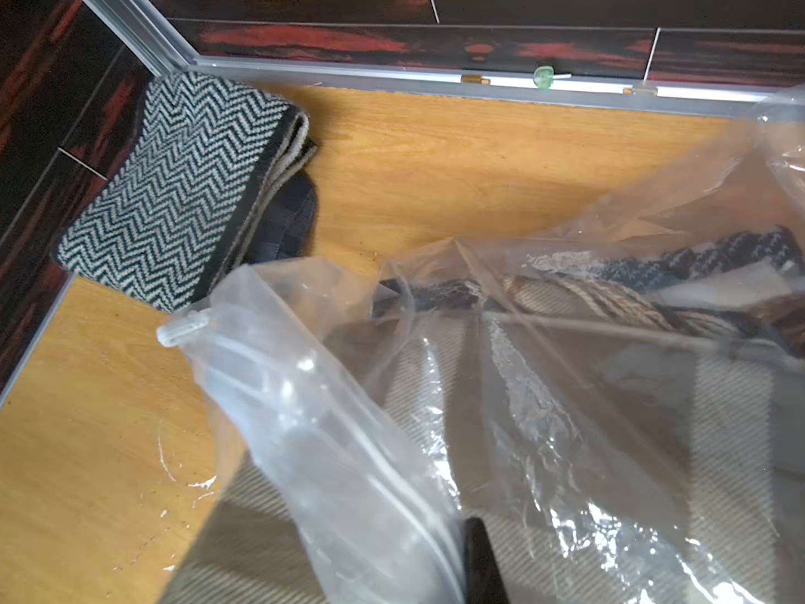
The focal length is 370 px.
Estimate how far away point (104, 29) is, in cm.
49.5
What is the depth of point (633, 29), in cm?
34.7
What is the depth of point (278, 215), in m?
0.385
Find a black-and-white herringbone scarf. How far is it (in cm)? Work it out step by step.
Position in the image: (160, 236)
Edges: (130, 295), (249, 87)
Span in pixels = √((249 − 130)² + (295 − 87)²) = 240 px
True span ≈ 22.9 cm
Depth = focal length × true span ÷ span in pixels = 370 × 22.9 ÷ 240 = 35.3 cm
